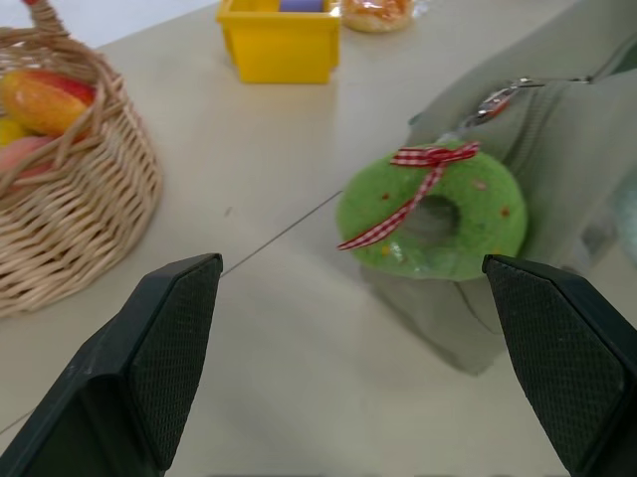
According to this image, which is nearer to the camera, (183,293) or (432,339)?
(183,293)

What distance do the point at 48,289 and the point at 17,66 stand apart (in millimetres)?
191

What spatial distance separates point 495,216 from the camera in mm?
159

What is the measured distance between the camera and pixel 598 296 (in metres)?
0.072

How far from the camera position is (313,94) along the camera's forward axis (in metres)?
0.419

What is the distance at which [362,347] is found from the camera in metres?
0.249

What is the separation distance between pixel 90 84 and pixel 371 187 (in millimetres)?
232

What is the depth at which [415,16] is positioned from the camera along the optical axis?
1.736 feet

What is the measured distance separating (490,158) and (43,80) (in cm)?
28.7

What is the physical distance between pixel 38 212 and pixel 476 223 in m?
0.231

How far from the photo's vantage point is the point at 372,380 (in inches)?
9.31

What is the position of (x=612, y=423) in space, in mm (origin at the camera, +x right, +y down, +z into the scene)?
(46, 29, 60)

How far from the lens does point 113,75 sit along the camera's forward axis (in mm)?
262

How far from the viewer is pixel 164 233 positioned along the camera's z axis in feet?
1.001

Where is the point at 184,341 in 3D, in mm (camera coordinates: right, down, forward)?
(-26, 20, 77)

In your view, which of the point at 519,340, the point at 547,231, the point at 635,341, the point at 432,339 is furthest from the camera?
the point at 432,339

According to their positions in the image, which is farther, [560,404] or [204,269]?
[204,269]

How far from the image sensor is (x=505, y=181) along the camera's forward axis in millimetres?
158

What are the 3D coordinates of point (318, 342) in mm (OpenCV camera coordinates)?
(0, 65, 251)

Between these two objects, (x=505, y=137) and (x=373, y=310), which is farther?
(x=373, y=310)

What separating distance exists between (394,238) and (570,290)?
10.8 cm

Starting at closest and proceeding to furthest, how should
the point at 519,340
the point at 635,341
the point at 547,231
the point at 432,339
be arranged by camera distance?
the point at 635,341
the point at 519,340
the point at 547,231
the point at 432,339

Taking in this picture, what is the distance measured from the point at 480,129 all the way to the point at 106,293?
0.849ft
